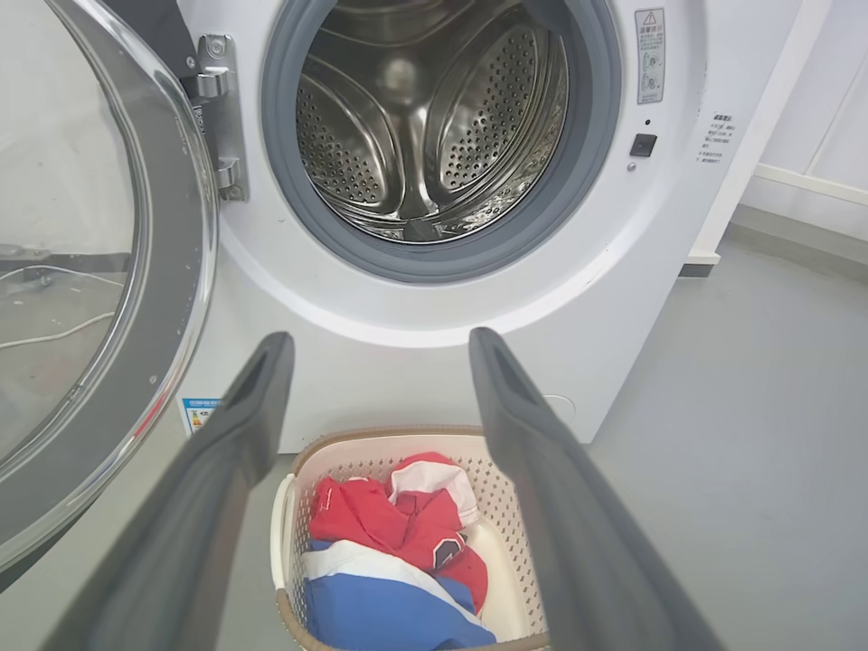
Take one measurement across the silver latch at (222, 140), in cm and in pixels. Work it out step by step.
True size: about 14.0 cm
Edges: (213, 35), (227, 198)
Size in the image = sqrt((227 - 213)^2 + (198 - 35)^2) = 164 px
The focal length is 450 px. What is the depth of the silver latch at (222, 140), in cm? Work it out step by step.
Depth = focal length * true size / size in the image = 450 * 14.0 / 164 = 38.4 cm
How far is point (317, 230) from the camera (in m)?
0.472
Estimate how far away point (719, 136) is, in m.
0.432
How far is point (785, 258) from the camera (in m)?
1.418
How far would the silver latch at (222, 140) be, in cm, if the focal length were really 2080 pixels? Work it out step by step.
Depth = focal length * true size / size in the image = 2080 * 14.0 / 164 = 177.6 cm
